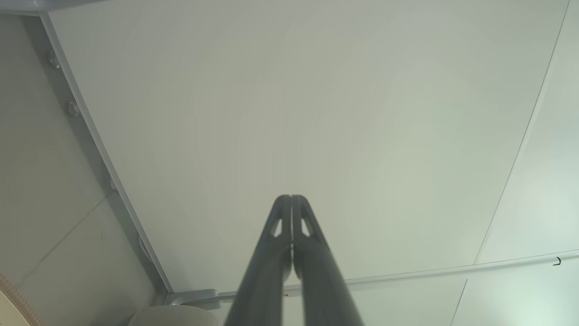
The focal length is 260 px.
What's the depth to the spot at pixel (179, 224)?
a) 0.809 meters
b) 1.291 meters
Answer: a)
Distance of the spot at pixel (510, 28) from the lens?
a) 0.302 meters
b) 0.156 meters
c) 0.584 meters
d) 0.081 meters
Answer: c)
For my depth test, please say which of the spot at pixel (167, 95) and the spot at pixel (564, 283) is the farther object.
a) the spot at pixel (564, 283)
b) the spot at pixel (167, 95)
Answer: a)
how far away is the spot at pixel (399, 41) from the spot at pixel (552, 70)
a) 0.624 meters
b) 0.416 meters
Answer: b)
What's the z-distance of the spot at pixel (552, 70) from the camera?
a) 0.360 meters
b) 0.620 meters
Answer: b)
Give me the range from the camera to the spot at pixel (399, 41).
a) 0.850 meters
b) 0.599 meters
Answer: b)
